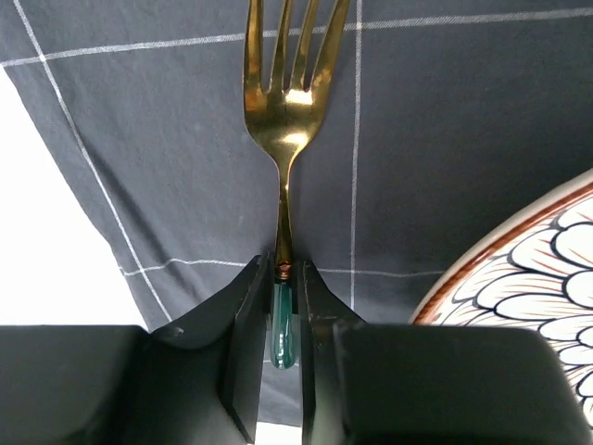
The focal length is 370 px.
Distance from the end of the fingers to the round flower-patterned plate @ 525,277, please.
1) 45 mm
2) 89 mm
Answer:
2
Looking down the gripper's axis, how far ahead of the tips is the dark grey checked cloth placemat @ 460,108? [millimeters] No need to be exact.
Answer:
7 mm
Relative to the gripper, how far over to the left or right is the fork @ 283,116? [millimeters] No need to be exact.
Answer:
right 2 mm
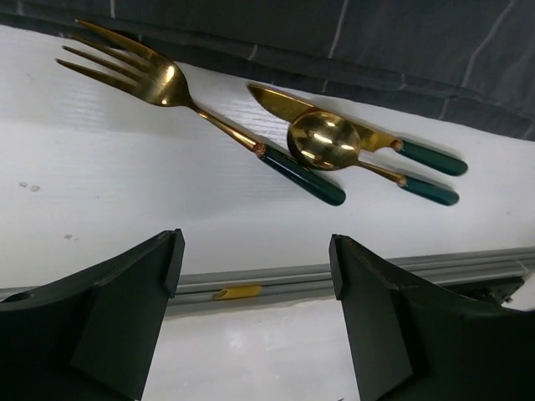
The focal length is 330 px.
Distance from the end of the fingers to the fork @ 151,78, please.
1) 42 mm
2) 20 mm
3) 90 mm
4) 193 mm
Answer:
3
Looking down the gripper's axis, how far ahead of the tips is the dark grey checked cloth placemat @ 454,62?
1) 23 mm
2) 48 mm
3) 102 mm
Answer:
3
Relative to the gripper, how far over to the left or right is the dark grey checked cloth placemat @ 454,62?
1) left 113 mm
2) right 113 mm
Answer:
2
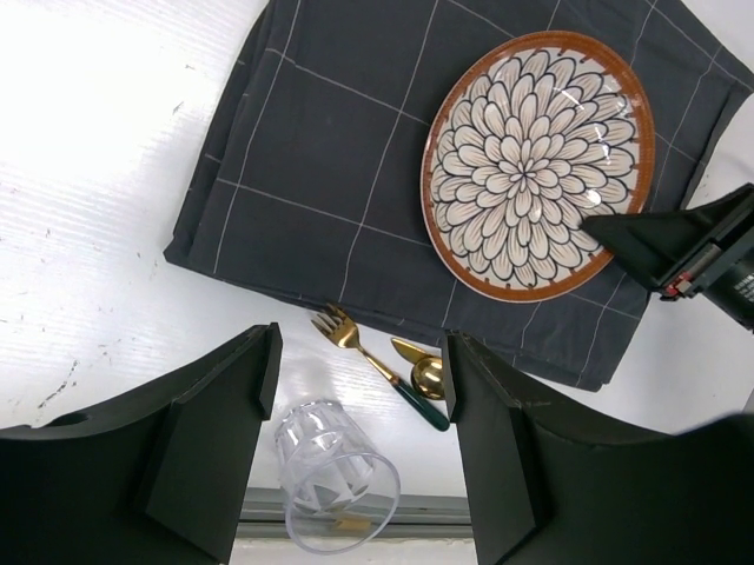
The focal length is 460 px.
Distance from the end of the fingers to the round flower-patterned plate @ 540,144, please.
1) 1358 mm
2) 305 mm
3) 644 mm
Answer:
2
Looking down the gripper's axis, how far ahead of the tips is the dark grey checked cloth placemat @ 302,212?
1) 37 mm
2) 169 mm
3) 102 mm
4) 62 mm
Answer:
2
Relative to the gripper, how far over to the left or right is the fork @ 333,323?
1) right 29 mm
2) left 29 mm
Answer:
2
